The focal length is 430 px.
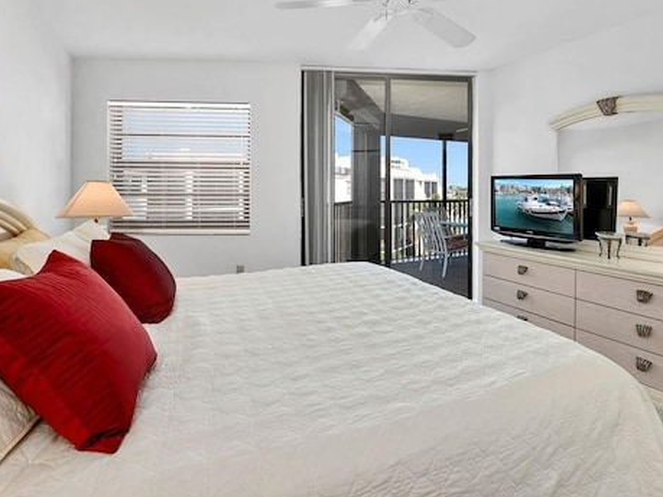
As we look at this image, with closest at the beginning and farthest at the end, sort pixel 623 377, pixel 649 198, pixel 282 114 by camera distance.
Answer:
pixel 623 377, pixel 649 198, pixel 282 114

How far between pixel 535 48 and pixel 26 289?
3842 millimetres

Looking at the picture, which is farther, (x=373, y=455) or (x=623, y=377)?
(x=623, y=377)

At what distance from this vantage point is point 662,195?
8.79ft

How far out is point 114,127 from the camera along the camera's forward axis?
3895mm

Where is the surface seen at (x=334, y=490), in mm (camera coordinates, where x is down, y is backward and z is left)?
(460, -842, -8)

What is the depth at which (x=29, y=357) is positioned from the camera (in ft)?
3.02

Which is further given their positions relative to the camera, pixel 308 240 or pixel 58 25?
pixel 308 240

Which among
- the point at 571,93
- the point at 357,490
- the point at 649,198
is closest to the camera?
the point at 357,490

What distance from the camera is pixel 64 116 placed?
139 inches

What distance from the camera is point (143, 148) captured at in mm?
3934

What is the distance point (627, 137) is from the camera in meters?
2.87

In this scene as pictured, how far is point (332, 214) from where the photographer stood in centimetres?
428

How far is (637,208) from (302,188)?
109 inches

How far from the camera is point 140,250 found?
1.89 metres

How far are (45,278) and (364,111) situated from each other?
371 centimetres

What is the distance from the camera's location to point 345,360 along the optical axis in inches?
51.3

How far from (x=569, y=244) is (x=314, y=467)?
9.96 feet

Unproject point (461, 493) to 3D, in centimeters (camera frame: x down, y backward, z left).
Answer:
(52, -92, -28)

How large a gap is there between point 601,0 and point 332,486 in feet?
10.3

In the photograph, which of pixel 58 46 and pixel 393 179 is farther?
pixel 393 179

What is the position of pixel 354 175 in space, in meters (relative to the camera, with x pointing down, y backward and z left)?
(-0.77, -4.40, -0.25)

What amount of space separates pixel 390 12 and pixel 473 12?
3.14 ft
